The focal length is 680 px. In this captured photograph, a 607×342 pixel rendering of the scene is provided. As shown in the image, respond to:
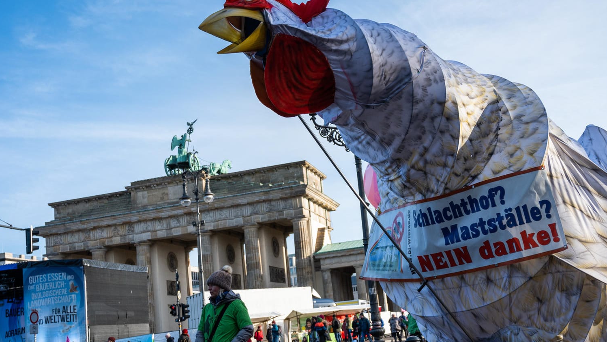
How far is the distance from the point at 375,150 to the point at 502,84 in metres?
0.97

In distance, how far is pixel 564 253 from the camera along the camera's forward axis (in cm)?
390

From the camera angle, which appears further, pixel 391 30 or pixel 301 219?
pixel 301 219

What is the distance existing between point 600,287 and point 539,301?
0.39 meters

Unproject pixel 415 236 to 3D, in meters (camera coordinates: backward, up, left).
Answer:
(-4.48, -0.43, -0.74)

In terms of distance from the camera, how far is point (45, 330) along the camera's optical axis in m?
31.2

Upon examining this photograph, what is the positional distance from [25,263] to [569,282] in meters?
31.9

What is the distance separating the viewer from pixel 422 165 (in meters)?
4.15

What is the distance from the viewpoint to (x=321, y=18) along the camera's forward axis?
12.7 ft

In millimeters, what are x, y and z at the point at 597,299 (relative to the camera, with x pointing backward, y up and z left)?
(-4065, -774, -1766)

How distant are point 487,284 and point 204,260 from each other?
56.2 m

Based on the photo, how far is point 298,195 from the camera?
55.1m

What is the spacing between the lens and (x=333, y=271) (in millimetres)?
58812

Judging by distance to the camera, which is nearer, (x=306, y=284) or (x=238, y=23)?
(x=238, y=23)

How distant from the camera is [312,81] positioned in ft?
13.1

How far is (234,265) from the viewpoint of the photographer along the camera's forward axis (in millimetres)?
61572

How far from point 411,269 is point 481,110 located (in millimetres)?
1158

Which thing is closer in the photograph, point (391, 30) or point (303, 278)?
point (391, 30)

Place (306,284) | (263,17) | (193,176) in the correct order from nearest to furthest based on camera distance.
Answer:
(263,17)
(193,176)
(306,284)

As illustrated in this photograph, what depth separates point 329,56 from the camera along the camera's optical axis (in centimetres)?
375

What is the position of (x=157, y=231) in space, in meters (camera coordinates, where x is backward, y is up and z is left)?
(-58.86, -5.19, 12.59)

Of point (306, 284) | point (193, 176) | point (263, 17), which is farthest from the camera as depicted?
point (306, 284)

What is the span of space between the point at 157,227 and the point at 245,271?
9848 millimetres
